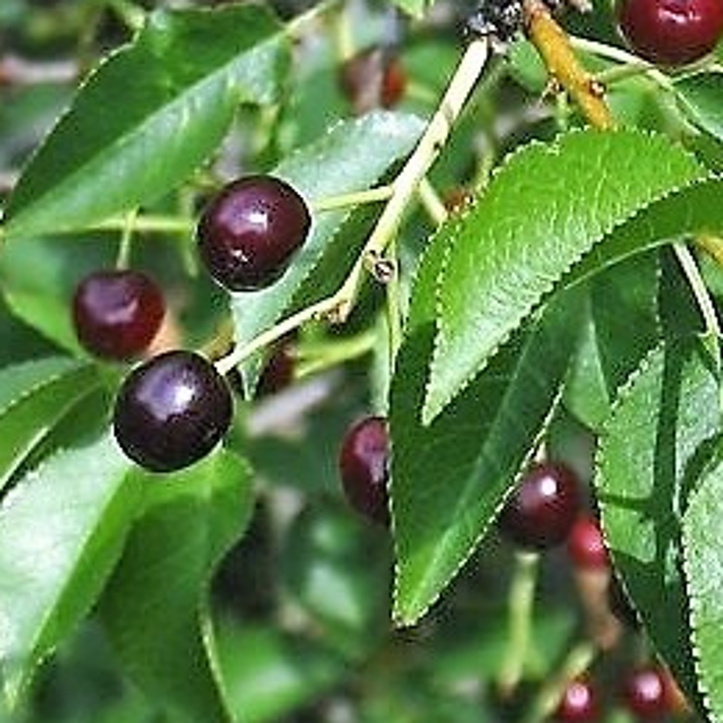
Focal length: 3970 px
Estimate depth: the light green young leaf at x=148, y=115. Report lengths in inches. 12.5 in, roughly.
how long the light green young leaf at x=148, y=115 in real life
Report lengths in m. Roughly 0.027 m.
